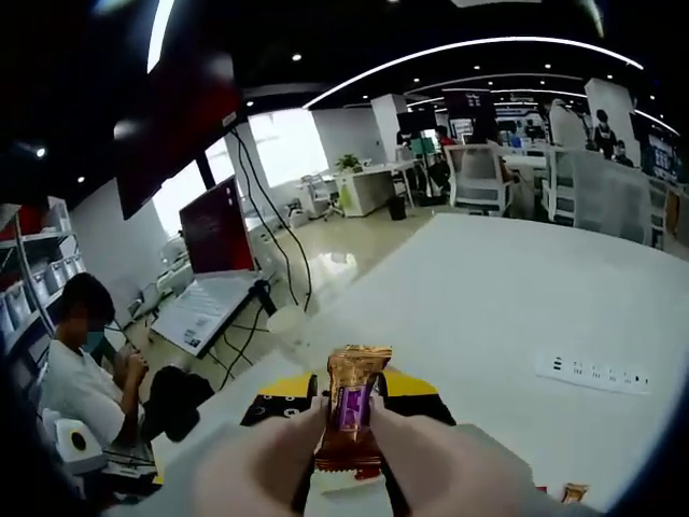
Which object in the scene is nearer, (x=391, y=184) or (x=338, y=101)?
(x=391, y=184)

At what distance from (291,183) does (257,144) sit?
3.811 ft

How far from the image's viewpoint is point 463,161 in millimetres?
1566

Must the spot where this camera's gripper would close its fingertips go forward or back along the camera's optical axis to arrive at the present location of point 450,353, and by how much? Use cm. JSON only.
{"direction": "forward", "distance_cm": 19.2}

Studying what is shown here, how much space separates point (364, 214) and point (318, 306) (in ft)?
7.524

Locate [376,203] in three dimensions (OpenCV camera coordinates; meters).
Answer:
(0.497, -1.126, 3.922)

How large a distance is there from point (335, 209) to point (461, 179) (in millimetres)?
2908

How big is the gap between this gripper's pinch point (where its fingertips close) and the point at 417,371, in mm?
233

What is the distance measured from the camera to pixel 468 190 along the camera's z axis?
1658 mm

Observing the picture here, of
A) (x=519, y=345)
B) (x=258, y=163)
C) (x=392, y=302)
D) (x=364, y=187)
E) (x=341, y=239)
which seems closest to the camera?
(x=519, y=345)

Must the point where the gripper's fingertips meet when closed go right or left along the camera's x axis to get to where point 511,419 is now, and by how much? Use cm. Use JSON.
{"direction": "right", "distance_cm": 20.0}

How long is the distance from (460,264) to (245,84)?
3.910m

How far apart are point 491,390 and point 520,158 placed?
300.3 centimetres

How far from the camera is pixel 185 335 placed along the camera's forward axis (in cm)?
38.2

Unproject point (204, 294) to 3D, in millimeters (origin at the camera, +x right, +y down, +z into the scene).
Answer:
(-387, 76, 520)

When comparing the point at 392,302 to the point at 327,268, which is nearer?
the point at 392,302

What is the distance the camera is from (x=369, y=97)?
490.0 centimetres

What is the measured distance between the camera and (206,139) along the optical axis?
0.935ft

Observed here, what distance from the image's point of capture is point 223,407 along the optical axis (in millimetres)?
315

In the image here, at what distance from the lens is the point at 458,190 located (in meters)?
1.729

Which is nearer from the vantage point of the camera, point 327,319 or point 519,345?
point 519,345

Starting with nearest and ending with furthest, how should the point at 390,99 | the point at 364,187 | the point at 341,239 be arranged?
the point at 341,239, the point at 364,187, the point at 390,99

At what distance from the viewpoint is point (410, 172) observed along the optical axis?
381.0cm

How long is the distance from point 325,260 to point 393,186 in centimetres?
235.0

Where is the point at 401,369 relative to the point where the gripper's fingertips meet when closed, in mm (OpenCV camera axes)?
(71, 108, 197)

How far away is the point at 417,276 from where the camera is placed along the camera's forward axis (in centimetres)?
54.0

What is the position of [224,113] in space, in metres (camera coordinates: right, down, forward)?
(-0.189, -0.234, 0.251)
